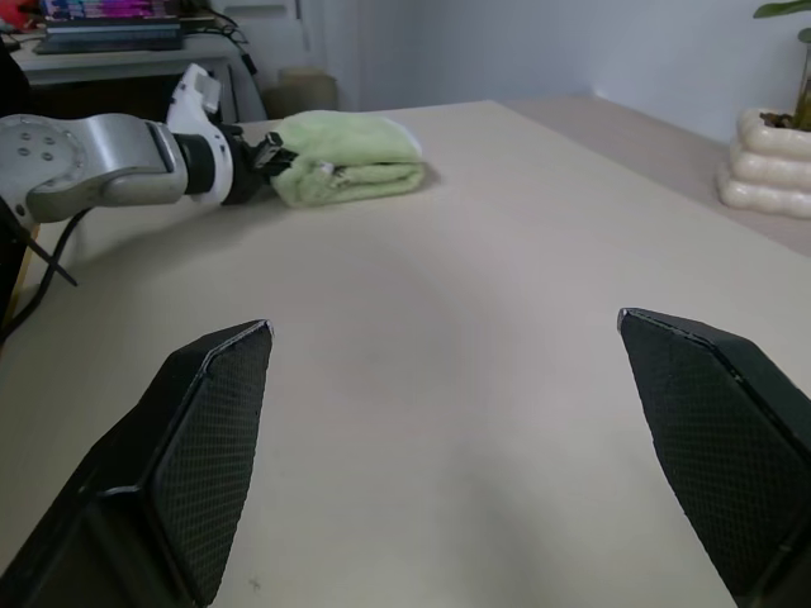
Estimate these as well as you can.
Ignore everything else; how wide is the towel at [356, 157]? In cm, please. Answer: Around 12.2 cm, I'd say.
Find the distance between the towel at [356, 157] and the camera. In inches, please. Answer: Roughly 18.0 in.
